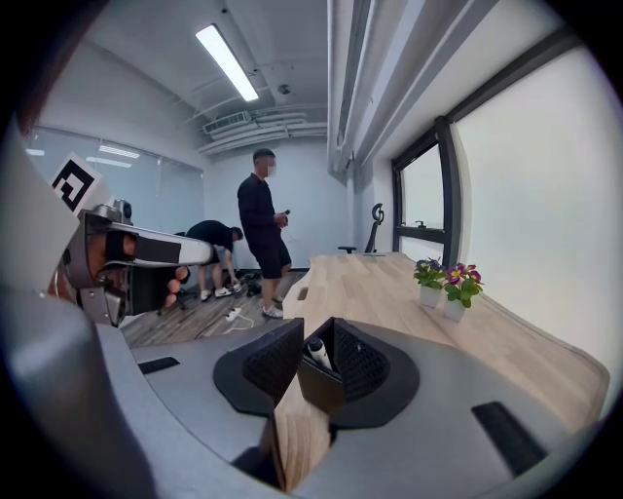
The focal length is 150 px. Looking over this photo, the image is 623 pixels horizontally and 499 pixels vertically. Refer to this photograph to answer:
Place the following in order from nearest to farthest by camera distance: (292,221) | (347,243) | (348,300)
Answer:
(348,300) → (347,243) → (292,221)

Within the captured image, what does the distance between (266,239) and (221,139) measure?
2.656 metres

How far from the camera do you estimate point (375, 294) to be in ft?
1.655

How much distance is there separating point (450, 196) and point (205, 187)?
4156 mm

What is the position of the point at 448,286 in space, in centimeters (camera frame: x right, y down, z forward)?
(32.7, 9.6, 29.8)

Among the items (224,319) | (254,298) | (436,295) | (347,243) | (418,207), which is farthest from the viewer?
(347,243)

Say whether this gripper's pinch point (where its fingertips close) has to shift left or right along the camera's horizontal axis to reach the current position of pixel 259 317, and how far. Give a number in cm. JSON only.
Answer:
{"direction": "left", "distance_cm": 69.0}

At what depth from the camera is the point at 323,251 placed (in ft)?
9.678

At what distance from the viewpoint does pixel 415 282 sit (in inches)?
22.48

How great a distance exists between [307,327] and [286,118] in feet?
10.107

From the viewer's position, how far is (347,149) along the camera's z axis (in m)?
1.710

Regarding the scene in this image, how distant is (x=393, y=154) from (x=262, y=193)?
1.499m

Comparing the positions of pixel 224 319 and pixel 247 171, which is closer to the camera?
pixel 224 319

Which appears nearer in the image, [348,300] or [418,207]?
[348,300]

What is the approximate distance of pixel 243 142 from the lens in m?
2.306

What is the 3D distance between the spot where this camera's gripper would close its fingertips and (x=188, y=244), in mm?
135

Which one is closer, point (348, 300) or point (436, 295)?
point (436, 295)

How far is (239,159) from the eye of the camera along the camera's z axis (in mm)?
2690

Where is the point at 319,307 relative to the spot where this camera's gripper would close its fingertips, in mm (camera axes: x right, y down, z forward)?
(7, 137, 346)

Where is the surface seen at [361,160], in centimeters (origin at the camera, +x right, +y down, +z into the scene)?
(66.2, -139.2, 208.2)

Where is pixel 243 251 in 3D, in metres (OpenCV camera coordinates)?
(-1.686, 0.082, 3.054)

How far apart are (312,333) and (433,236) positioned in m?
1.288

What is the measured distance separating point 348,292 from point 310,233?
2426 millimetres

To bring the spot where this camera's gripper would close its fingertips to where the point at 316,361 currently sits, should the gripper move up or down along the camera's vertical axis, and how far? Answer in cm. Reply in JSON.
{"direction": "down", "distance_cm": 7.1}

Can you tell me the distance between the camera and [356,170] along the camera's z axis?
233.1cm

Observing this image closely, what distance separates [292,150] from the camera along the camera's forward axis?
2620mm

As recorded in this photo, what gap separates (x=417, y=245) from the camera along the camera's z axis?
4.404 feet
